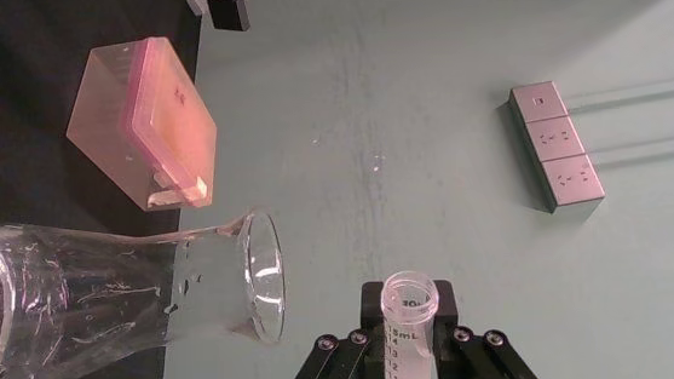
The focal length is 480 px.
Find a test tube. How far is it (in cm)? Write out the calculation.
Location: (409, 292)
Opposite edges: (385, 332), (432, 332)
Apparent span = 432 - 385 = 47 px
Actual span ~ 1.4 cm
Depth = focal length * actual span / apparent span = 480 * 1.4 / 47 = 14.3 cm
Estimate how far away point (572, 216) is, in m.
0.815
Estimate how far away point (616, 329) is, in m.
0.709
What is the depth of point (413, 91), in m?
0.981
